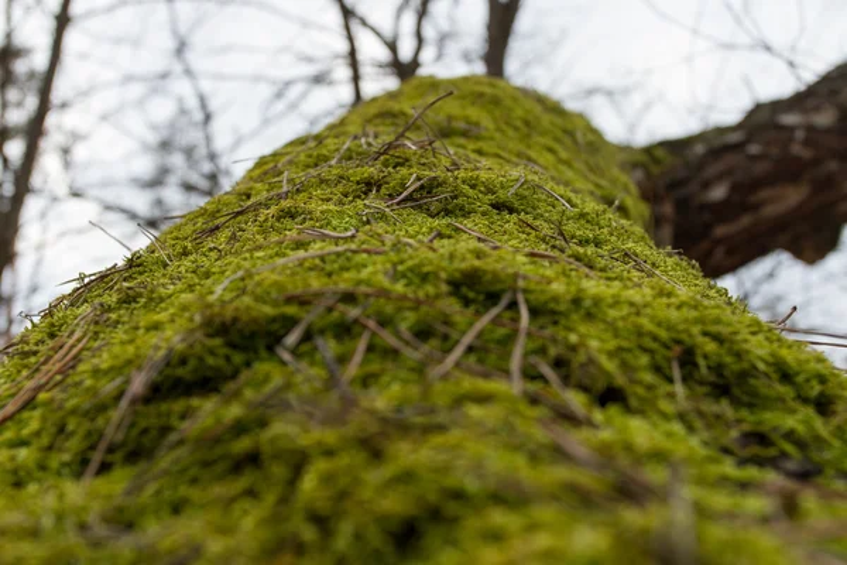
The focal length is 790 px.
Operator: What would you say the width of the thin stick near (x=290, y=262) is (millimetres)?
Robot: 2 millimeters
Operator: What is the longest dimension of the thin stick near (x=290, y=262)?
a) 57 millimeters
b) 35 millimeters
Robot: a
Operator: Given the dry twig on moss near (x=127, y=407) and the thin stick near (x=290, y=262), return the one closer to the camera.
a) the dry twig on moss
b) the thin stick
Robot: a
